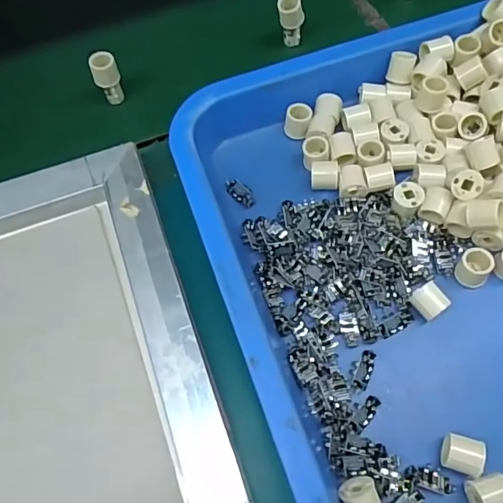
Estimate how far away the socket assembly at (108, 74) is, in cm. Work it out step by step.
Opposite edges: (98, 50), (116, 105)
Real size: about 4.5 cm
Apparent size = sqrt((116 - 98)^2 + (105 - 50)^2) = 58 px
Focal length: about 500 px
Distance from the camera = focal length * real size / apparent size = 500 * 4.5 / 58 = 38.8 cm
